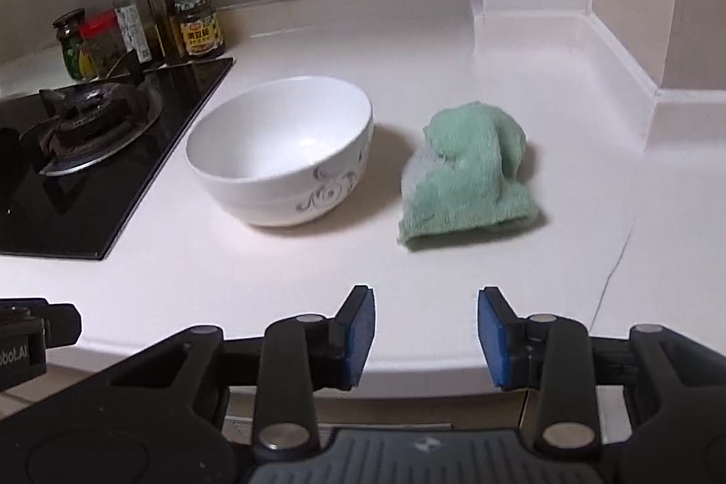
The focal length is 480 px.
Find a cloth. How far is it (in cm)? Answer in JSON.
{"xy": [473, 175], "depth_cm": 36.7}
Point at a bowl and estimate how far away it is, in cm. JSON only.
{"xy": [281, 149], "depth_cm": 46.2}
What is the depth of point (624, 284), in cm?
32.4
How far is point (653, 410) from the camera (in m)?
0.06
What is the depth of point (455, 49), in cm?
63.9
